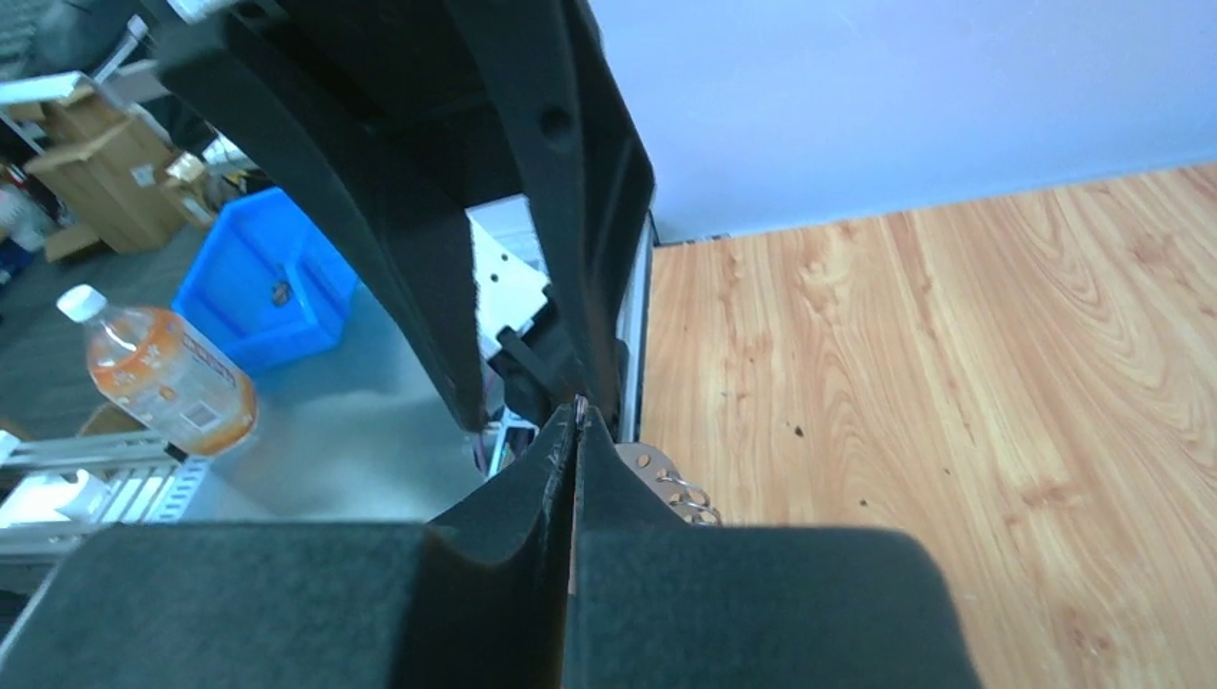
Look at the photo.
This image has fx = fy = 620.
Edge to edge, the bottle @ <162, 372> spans ten centimetres.
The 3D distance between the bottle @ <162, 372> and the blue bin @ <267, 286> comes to twenty-seven centimetres.
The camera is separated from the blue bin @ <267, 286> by eighty-two centimetres.
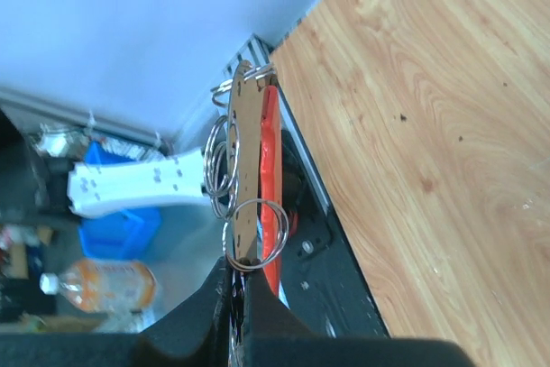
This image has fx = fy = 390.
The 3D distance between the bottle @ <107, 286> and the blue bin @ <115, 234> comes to twenty centimetres.
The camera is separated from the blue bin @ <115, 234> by eighty-eight centimetres.
